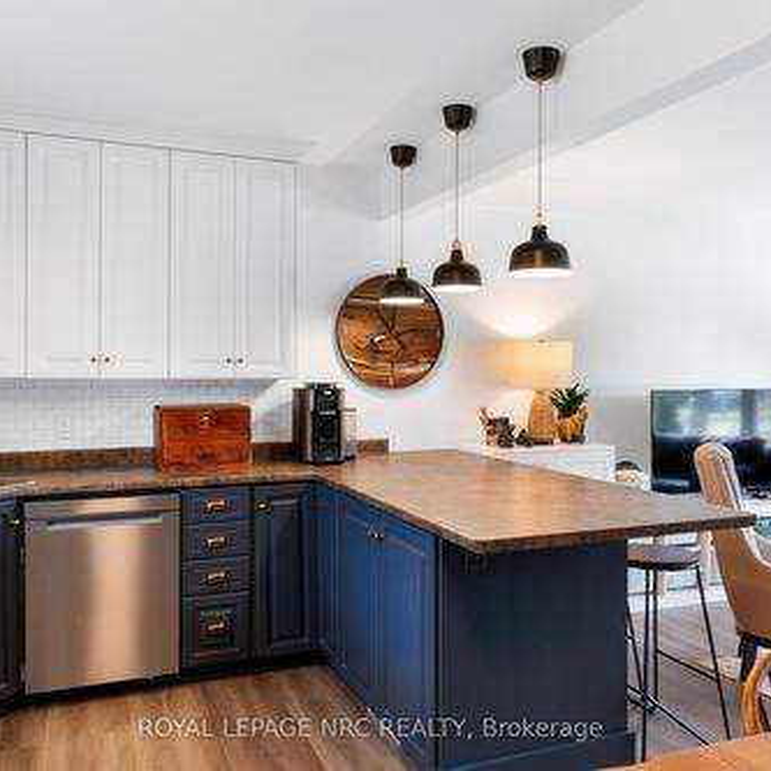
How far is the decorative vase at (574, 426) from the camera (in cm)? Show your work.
Opposite edges: (580, 408), (580, 443)
Physical size ≈ 22.1 cm
Apparent size = 443 - 408 = 35 px
Focal length ≈ 760 px
Distance = focal length × physical size / apparent size = 760 × 22.1 / 35 = 479.9 cm
